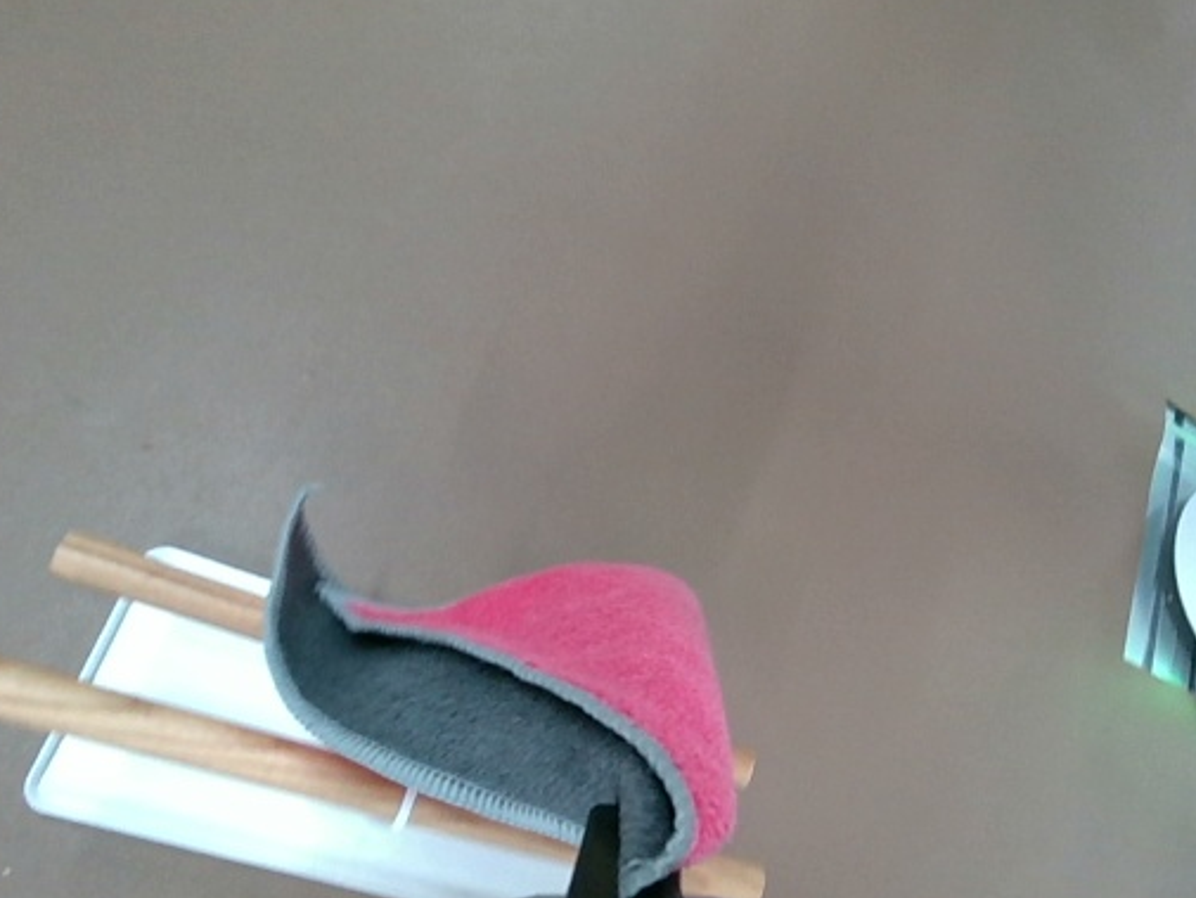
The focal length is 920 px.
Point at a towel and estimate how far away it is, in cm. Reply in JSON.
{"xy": [522, 693], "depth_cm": 19.3}
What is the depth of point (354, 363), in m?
0.428
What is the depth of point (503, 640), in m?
0.189
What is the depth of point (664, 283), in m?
0.505
